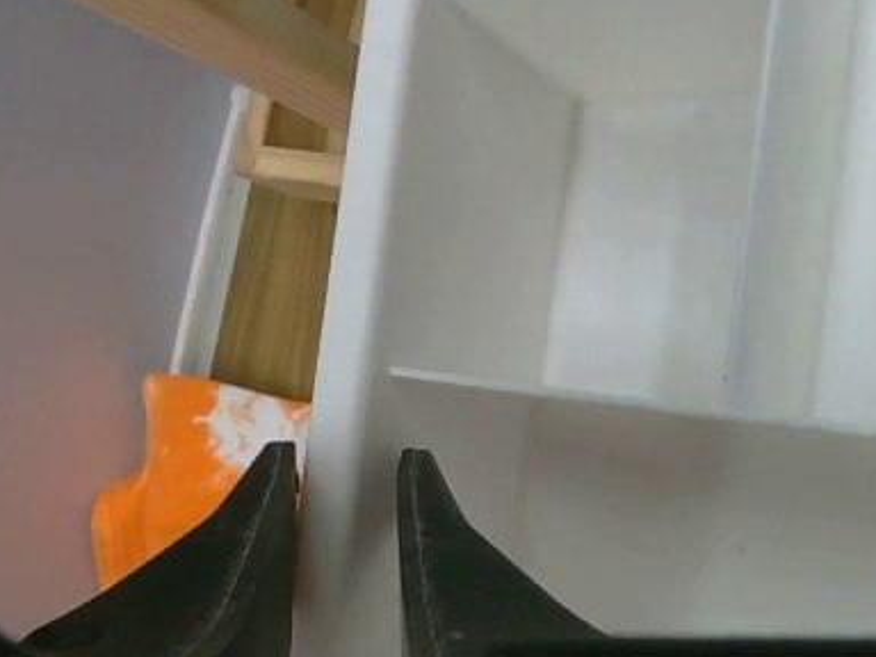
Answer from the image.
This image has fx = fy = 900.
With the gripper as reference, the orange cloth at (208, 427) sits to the left.
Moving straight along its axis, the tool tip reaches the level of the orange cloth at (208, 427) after 192 millimetres.
